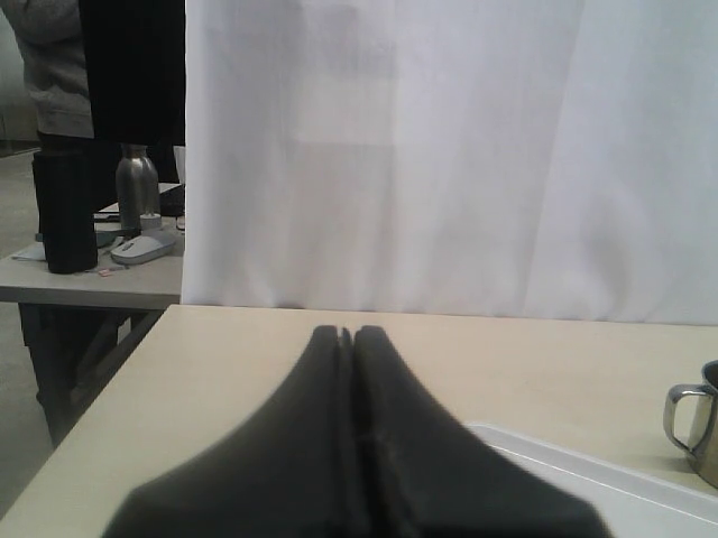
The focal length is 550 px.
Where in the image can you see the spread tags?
I can't spot any spread tags.
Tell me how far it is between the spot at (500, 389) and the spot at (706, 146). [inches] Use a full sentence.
The spot at (500, 389) and the spot at (706, 146) are 14.2 in apart.
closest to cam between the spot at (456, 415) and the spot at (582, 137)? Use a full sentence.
Comparing how far the spot at (456, 415) and the spot at (582, 137) are from the camera, the nearer is the spot at (456, 415).
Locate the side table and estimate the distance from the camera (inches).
(91, 280), 32.9 in
